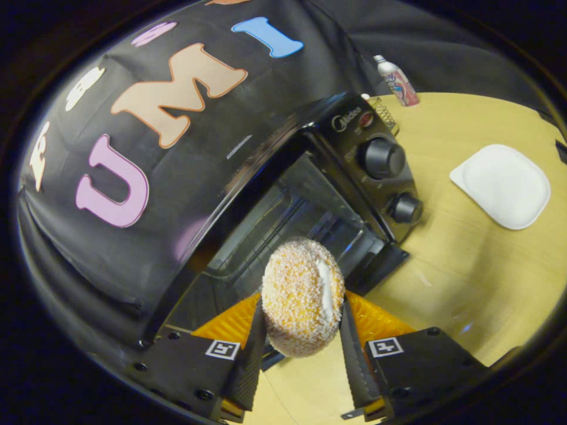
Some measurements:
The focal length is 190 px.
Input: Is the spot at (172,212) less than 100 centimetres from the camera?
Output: Yes.
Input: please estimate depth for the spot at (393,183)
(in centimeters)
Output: 14.5 centimetres.
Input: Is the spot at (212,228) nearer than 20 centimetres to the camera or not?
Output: Yes.
